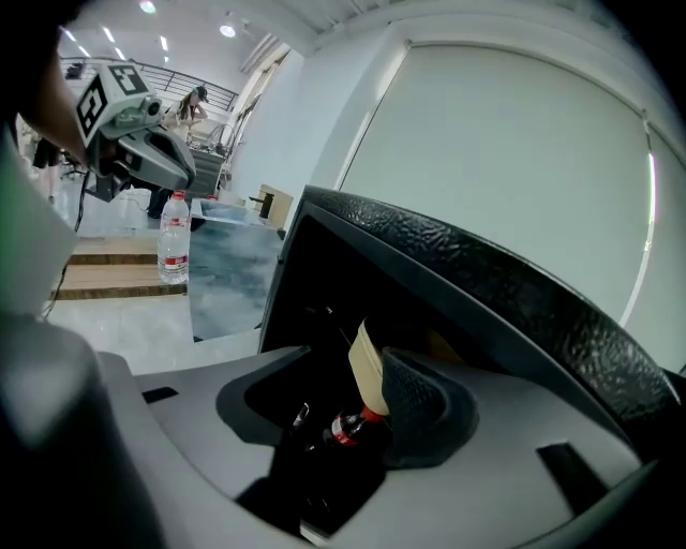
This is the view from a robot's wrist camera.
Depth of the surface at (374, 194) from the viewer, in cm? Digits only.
91.1
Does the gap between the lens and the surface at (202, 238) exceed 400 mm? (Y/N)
Y
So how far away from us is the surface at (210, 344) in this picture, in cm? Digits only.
87.1
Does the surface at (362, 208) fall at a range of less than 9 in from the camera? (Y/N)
Y
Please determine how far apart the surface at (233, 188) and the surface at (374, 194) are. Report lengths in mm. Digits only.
2204
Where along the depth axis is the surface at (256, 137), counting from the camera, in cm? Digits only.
154.8
